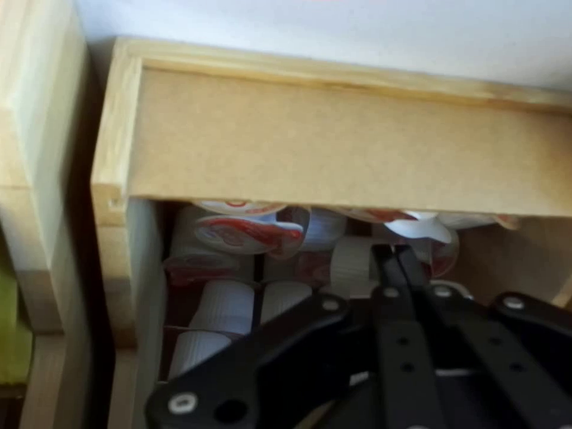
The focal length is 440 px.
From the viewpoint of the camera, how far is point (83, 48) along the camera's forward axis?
12.9 centimetres

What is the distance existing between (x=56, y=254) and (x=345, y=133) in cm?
8.6

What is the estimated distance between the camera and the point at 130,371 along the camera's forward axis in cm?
14.8

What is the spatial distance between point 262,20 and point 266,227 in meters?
0.074

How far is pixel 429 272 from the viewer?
20.8 centimetres

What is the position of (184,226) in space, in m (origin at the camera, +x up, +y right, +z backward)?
(-0.005, -0.047, -0.208)

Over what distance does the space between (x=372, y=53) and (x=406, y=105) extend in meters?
0.020

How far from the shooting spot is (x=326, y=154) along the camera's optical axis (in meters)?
0.130

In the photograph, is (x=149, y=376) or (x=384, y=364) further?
(x=149, y=376)

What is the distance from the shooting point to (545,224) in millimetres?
164

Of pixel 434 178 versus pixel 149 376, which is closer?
pixel 434 178

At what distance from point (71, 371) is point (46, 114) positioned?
0.074 m

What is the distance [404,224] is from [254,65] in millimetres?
80

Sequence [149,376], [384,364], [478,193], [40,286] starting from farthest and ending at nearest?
[149,376]
[478,193]
[40,286]
[384,364]

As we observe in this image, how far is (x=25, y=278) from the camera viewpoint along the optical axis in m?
0.110

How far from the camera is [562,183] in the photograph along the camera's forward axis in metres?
0.141

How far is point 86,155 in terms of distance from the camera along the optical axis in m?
0.136

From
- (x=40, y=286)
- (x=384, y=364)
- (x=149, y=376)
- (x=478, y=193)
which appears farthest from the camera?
(x=149, y=376)

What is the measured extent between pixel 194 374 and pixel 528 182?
117mm

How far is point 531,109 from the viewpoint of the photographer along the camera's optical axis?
6.01 inches

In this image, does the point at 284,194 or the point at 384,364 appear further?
the point at 284,194

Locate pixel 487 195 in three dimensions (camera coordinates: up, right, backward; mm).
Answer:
(6, 63, -133)

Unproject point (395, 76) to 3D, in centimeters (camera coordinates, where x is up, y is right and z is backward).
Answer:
(4.7, 3.7, -14.6)
